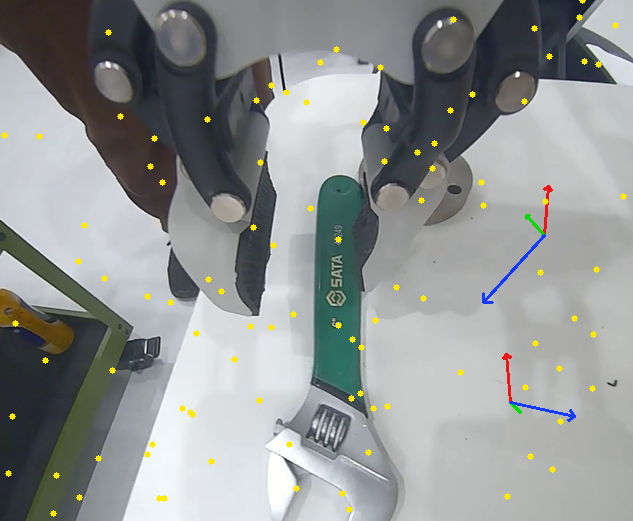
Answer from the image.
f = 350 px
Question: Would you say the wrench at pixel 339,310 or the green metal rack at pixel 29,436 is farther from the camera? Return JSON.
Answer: {"answer": "green metal rack"}

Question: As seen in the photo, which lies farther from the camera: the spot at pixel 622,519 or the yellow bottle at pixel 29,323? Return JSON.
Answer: {"answer": "yellow bottle at pixel 29,323"}

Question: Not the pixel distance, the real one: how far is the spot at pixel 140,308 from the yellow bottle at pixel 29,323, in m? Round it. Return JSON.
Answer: {"answer_m": 0.26}

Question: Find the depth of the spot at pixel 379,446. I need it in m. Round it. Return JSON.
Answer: {"answer_m": 0.11}

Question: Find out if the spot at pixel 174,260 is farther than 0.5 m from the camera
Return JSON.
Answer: {"answer": true}

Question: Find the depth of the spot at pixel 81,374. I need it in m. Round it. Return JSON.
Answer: {"answer_m": 0.65}

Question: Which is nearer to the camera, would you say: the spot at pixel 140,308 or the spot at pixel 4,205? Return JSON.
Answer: {"answer": "spot at pixel 140,308"}

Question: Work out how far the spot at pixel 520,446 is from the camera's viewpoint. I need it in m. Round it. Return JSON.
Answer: {"answer_m": 0.11}

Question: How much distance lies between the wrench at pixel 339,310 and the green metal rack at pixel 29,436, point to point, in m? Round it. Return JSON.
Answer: {"answer_m": 0.76}

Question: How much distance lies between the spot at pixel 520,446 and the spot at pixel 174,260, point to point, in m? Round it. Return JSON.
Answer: {"answer_m": 0.88}

